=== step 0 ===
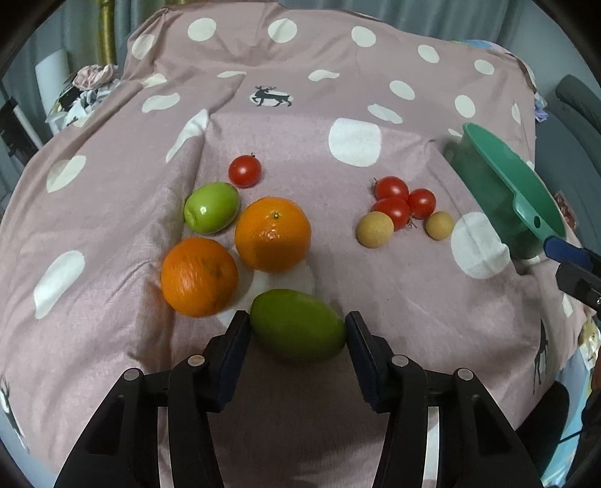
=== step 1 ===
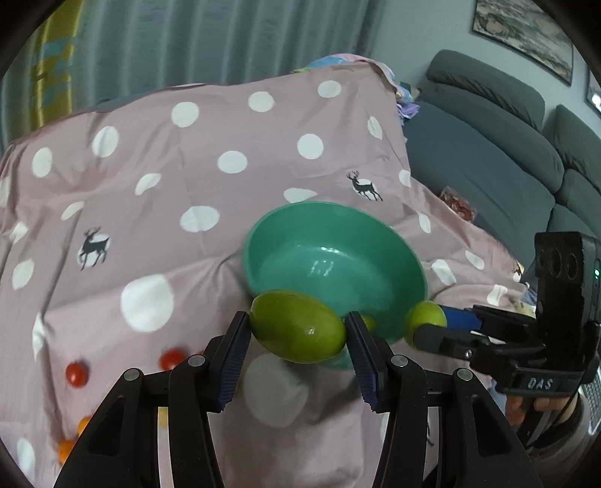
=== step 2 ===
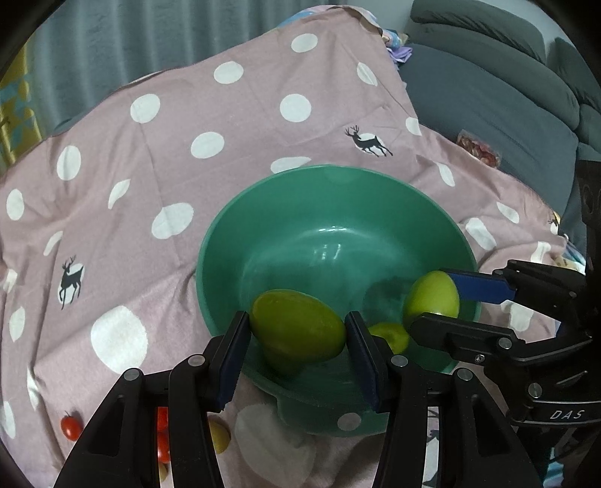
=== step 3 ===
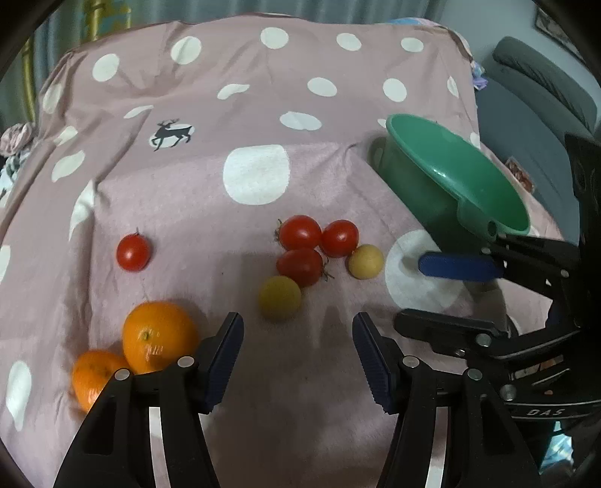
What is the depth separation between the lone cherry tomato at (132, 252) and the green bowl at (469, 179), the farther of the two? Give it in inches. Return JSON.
{"value_in": 5.1}
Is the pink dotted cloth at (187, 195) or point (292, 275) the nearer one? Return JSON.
{"value": "point (292, 275)"}
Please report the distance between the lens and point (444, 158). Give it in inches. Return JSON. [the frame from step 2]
{"value_in": 17.8}
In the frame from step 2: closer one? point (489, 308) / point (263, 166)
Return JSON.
{"value": "point (489, 308)"}
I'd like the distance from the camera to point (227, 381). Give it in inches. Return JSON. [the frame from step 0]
{"value_in": 2.9}
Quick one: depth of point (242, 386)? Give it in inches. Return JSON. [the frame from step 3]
{"value_in": 4.7}
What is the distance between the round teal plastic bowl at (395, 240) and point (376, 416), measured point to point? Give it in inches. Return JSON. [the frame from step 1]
{"value_in": 8.6}
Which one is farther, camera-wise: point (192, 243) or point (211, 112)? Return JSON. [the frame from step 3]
{"value": "point (211, 112)"}
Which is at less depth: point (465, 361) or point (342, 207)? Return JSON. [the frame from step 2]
{"value": "point (465, 361)"}
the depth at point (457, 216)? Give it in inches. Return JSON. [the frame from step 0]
{"value_in": 7.4}
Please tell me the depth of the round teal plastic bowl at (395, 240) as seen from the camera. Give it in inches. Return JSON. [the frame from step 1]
{"value_in": 11.4}
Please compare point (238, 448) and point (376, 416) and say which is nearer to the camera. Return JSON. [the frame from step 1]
{"value": "point (238, 448)"}
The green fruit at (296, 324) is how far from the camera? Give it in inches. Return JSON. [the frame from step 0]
{"value_in": 3.9}
